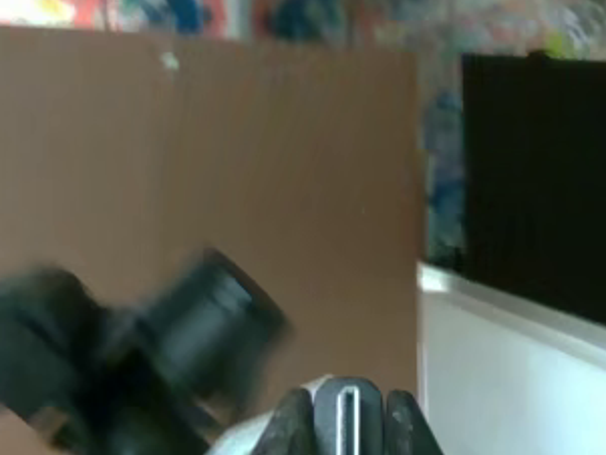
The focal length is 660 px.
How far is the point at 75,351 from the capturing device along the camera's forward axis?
0.34 m

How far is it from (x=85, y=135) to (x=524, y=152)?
741 millimetres

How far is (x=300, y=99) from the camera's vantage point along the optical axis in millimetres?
1026

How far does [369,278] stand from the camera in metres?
1.09

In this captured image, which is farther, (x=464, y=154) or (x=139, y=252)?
(x=464, y=154)

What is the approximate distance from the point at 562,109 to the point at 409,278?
17.15 inches

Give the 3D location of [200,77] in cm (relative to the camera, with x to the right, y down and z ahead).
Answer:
(-14.9, -22.2, 96.8)

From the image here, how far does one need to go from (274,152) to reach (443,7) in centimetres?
196.0

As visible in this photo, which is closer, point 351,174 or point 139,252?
point 139,252

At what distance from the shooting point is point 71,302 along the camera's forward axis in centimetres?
35.8

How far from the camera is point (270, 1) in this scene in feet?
7.98

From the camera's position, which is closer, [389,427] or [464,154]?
[389,427]

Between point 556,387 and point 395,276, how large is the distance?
14.30 inches

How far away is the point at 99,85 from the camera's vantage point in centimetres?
91.9

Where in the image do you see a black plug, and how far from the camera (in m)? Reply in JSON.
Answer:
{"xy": [349, 429], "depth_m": 0.082}

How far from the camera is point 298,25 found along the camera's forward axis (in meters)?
2.48

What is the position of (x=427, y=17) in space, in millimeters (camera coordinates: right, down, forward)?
(527, -883, 2661)

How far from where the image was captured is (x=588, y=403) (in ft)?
2.46
